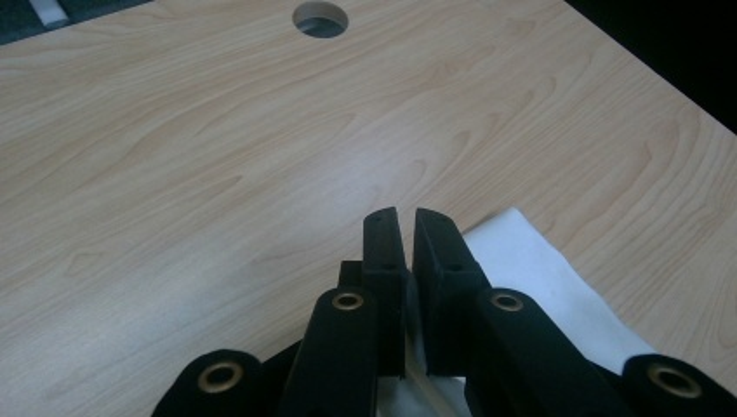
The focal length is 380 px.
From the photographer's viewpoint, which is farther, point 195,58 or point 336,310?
point 195,58

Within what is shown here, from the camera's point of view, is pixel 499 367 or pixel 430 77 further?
pixel 430 77

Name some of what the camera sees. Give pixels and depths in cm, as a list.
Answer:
- cloth [537, 268]: 25.0 cm

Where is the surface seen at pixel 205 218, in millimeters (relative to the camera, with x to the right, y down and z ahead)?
(-103, 6, 239)

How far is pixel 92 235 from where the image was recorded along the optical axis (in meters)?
0.224

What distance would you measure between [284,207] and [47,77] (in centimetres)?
19.9

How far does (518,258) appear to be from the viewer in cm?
25.3

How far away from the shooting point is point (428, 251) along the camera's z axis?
0.275 feet

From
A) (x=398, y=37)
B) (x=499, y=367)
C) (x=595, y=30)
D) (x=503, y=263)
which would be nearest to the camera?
(x=499, y=367)

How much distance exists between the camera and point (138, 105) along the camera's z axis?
0.884 ft

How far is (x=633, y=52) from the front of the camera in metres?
0.384

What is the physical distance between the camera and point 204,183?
0.250 metres

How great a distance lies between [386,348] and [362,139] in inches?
8.76

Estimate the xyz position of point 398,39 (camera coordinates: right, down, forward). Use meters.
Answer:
(0.027, -0.152, 0.337)

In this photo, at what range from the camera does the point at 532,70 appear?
1.129 feet

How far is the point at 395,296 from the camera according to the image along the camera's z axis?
77mm

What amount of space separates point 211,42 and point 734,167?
0.457 meters

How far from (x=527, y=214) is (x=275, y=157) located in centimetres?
18.6
